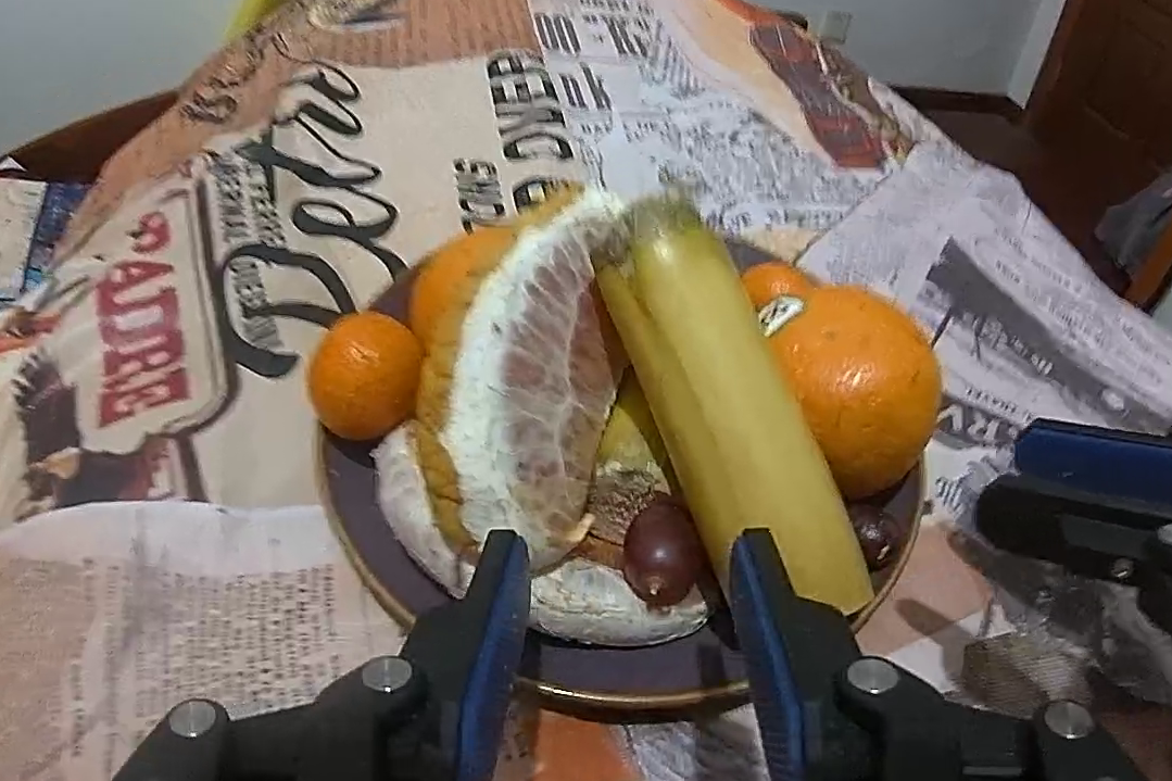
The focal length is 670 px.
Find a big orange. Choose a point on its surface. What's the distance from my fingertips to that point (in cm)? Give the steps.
Where the fingertips would meet: pixel (634, 555), depth ≈ 13.1 cm
Big orange: pixel (864, 373), depth ≈ 17.4 cm
Ahead = object depth - fingertip depth = 17.4 - 13.1 = 4.3 cm
Right of the fingertips ≈ 6.2 cm
Down from the fingertips ≈ -3.7 cm
Distance = √(ahead² + right² + down²) = √(4.3² + 6.2² + (-3.7)²) = 8.4 cm
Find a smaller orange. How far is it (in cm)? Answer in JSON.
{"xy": [363, 373], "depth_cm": 17.5}
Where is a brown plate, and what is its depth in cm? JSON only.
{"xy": [695, 672], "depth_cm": 15.4}
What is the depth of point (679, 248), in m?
0.158
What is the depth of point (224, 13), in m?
1.012
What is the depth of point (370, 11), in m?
0.422
